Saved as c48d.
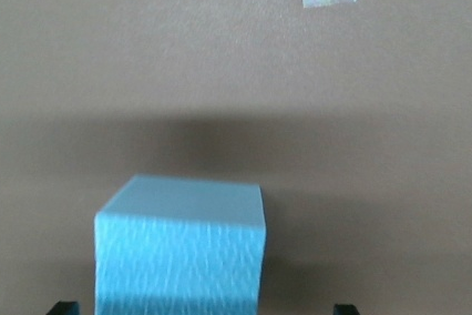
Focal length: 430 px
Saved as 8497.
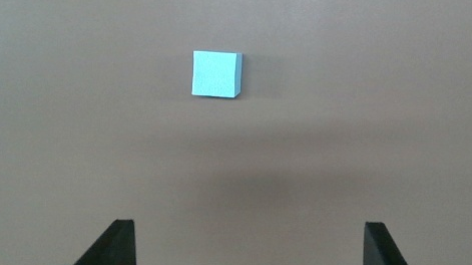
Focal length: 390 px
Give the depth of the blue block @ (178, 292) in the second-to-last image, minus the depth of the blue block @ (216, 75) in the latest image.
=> -38.6 centimeters
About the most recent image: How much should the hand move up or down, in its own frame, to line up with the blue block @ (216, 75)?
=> up: 3.9 centimeters
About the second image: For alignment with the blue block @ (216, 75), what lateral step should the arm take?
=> left: 7.0 centimeters
